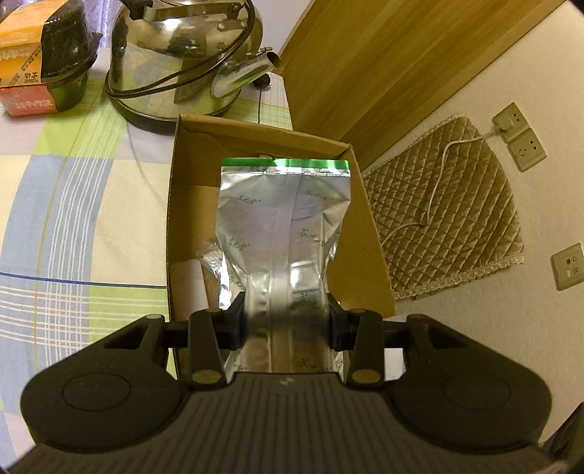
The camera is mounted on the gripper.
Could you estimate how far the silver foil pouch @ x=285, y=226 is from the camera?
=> Estimated at 149mm.
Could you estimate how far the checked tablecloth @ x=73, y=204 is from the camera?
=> Estimated at 267mm.
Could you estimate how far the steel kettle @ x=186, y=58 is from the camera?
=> Estimated at 262mm.
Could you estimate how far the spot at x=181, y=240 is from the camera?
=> Estimated at 318mm.
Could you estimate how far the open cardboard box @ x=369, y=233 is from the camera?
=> Estimated at 297mm.
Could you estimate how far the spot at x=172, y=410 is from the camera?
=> Estimated at 46mm.
